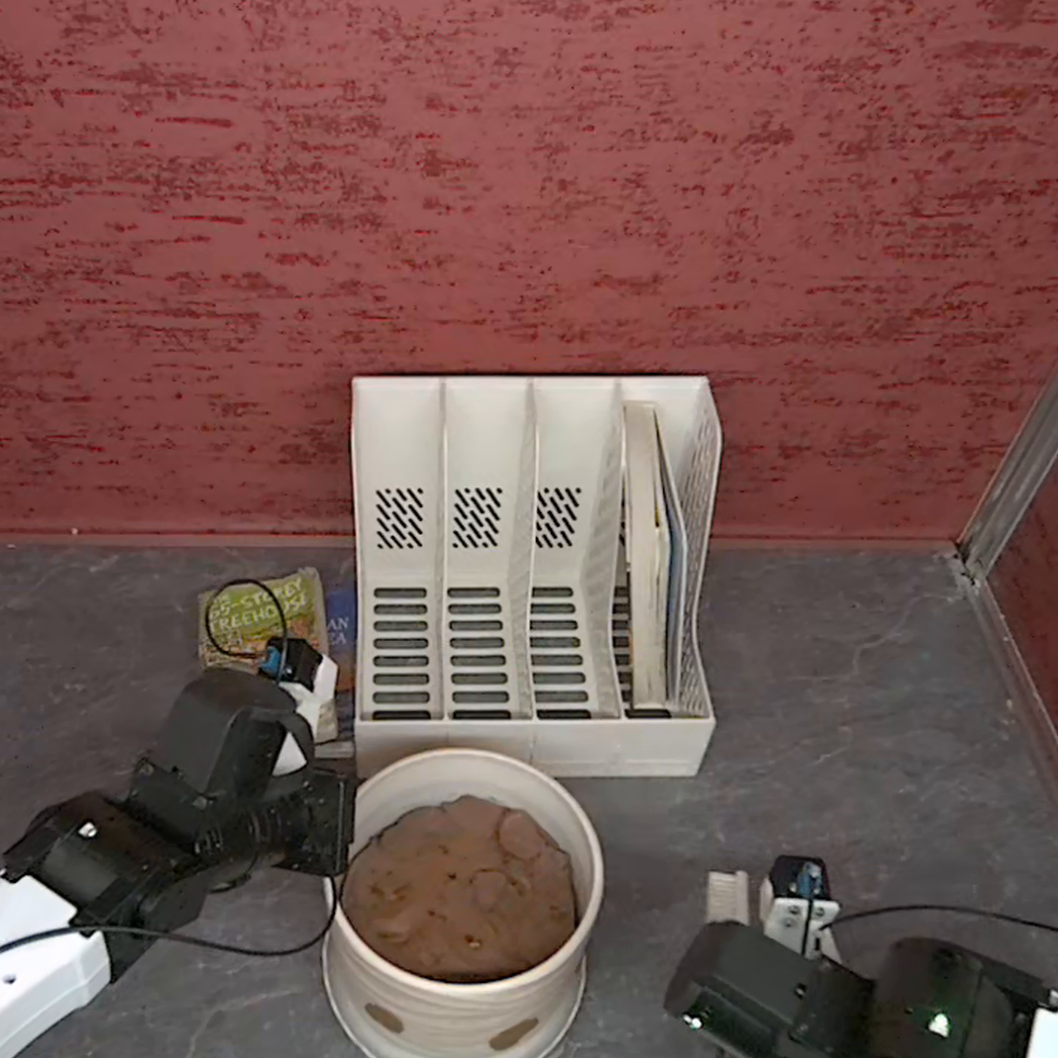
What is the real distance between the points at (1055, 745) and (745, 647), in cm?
33.6
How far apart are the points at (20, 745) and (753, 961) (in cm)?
75.9
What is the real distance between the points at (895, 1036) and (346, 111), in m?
0.78
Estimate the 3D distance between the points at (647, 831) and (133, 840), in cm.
59.3
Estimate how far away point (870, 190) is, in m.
0.95
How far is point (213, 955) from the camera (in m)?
0.92
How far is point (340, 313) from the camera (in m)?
1.04
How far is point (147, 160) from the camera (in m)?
0.92
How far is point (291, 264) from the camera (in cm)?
99.9
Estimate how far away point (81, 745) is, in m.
1.07
